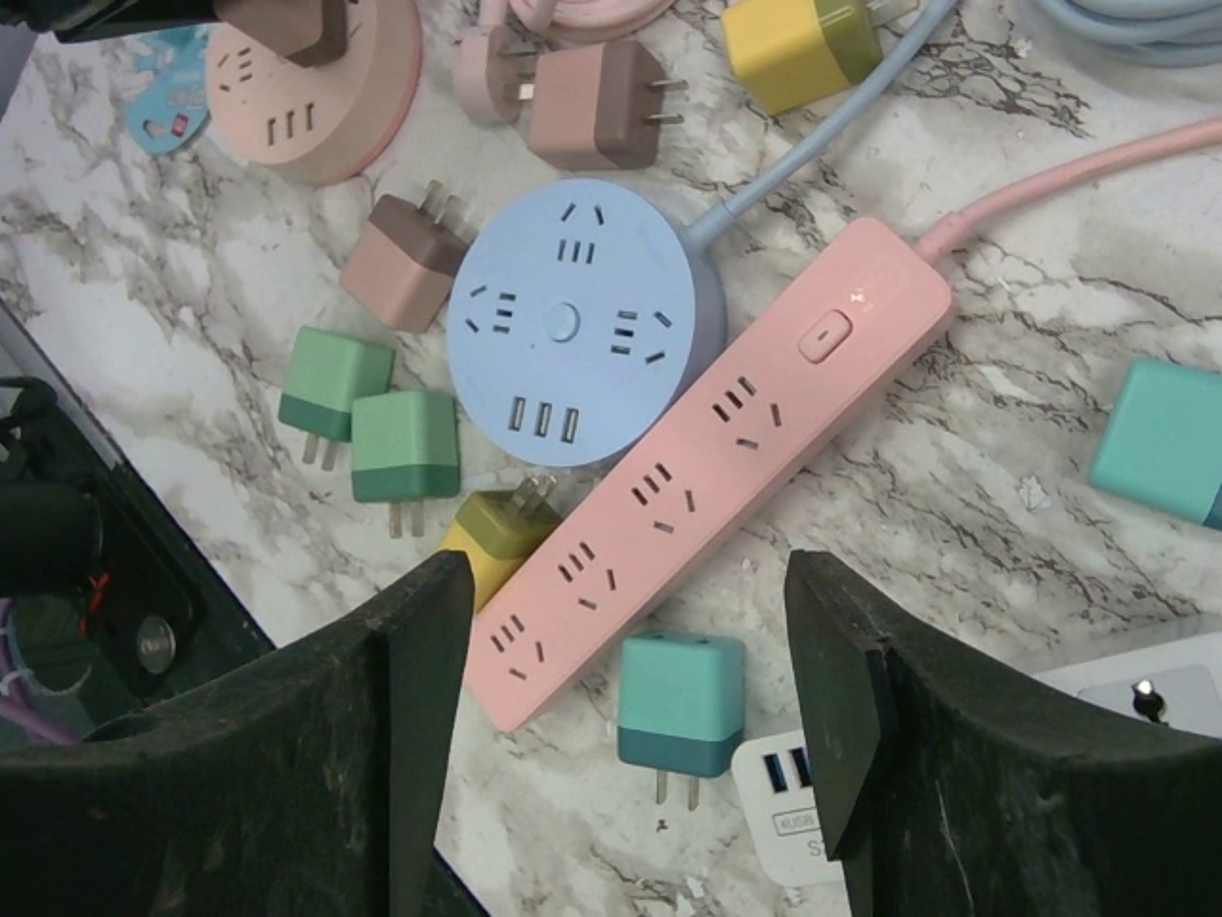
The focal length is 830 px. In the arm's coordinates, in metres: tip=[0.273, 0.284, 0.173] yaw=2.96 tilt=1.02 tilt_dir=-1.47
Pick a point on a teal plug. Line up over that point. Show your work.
Teal plug: at (680, 703)
Spot straight below the gripper: (834, 545)
Error right in the picture ~ -0.049 m
Error up in the picture ~ -0.054 m
Picture right, in the arm's axes = (cos(yaw), sin(yaw)) = (cos(2.96), sin(2.96)) = (-0.984, 0.181)
Picture up, in the arm's axes = (-sin(yaw), cos(yaw)) = (-0.181, -0.984)
Move = error right * picture right + error up * picture up = -0.049 * (-0.984, 0.181) + (-0.054) * (-0.181, -0.984) = (0.058, 0.044) m
Goal = tip + move = (0.273, 0.284) + (0.058, 0.044) = (0.331, 0.328) m
Length of the move = sqrt(0.058**2 + 0.044**2) = 0.073 m
Lined up before moving (within 0.02 m)? 0.073 >= 0.02, so no
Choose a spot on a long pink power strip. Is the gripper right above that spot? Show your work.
Long pink power strip: at (713, 469)
Spot straight below the gripper: (834, 545)
Error right in the picture ~ -0.033 m
Error up in the picture ~ 0.027 m
Picture right, in the arm's axes = (cos(yaw), sin(yaw)) = (cos(2.96), sin(2.96)) = (-0.984, 0.181)
Picture up, in the arm's axes = (-sin(yaw), cos(yaw)) = (-0.181, -0.984)
Move = error right * picture right + error up * picture up = -0.033 * (-0.984, 0.181) + 0.027 * (-0.181, -0.984) = (0.028, -0.033) m
Goal = tip + move = (0.273, 0.284) + (0.028, -0.033) = (0.301, 0.251) m
Length of the move = sqrt(0.028**2 + (-0.033)**2) = 0.043 m
Lined up (within 0.02 m)? 0.043 >= 0.02, so no
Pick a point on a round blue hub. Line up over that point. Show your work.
Round blue hub: at (575, 325)
Spot straight below the gripper: (834, 545)
Error right in the picture ~ -0.086 m
Error up in the picture ~ 0.082 m
Picture right, in the arm's axes = (cos(yaw), sin(yaw)) = (cos(2.96), sin(2.96)) = (-0.984, 0.181)
Picture up, in the arm's axes = (-sin(yaw), cos(yaw)) = (-0.181, -0.984)
Move = error right * picture right + error up * picture up = -0.086 * (-0.984, 0.181) + 0.082 * (-0.181, -0.984) = (0.070, -0.096) m
Goal = tip + move = (0.273, 0.284) + (0.070, -0.096) = (0.343, 0.188) m
Length of the move = sqrt(0.070**2 + (-0.096)**2) = 0.119 m
Lined up before moving (within 0.02 m)? 0.119 >= 0.02, so no
